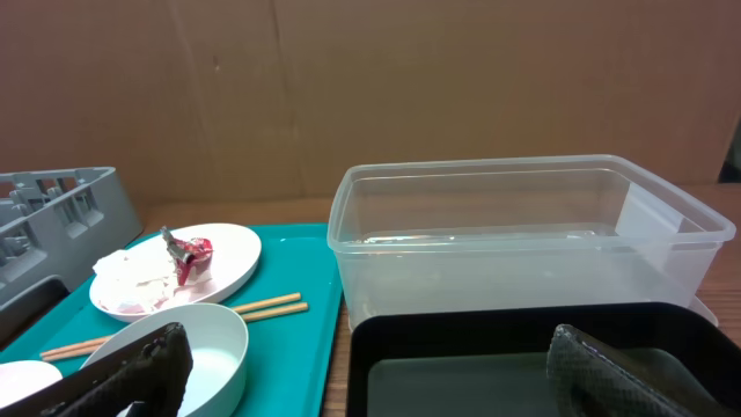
With depth held fixed, what translation aligns the gripper with the teal tray at column 290, row 351? Give it in mm.
left 69 mm / down 183 mm
With depth held fixed, what translation aligns the gripper with the black tray at column 444, row 364? Give it in mm.
right 62 mm / down 174 mm
From the fingertips, how far forward (along the gripper axis) is the teal tray at column 290, row 351? Give it in mm.
176 mm
How far must the fingertips go to be at the bowl at column 214, row 324? Give it in mm.
277 mm
How far is the white plate at column 235, row 241 from the end effector fingertips? Give it in mm.
422 mm
